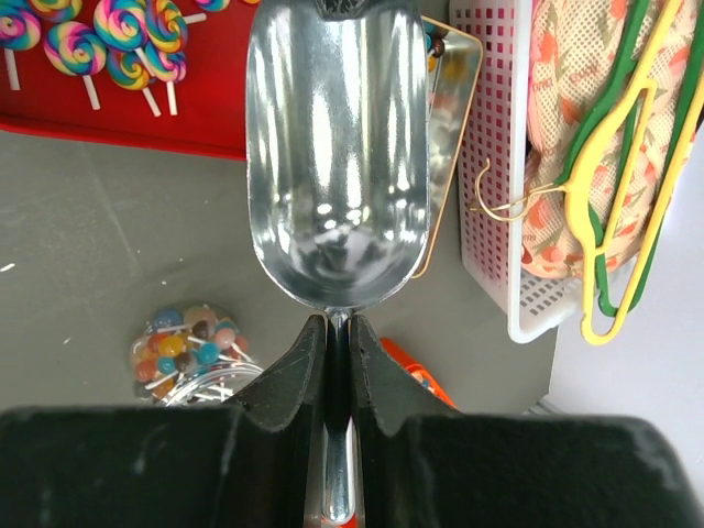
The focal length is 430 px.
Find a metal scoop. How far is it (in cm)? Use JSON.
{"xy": [338, 105], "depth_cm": 10.7}
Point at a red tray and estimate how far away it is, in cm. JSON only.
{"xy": [50, 107], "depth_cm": 22.8}
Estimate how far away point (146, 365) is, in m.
0.29
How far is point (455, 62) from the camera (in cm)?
33.5
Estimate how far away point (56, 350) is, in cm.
28.8
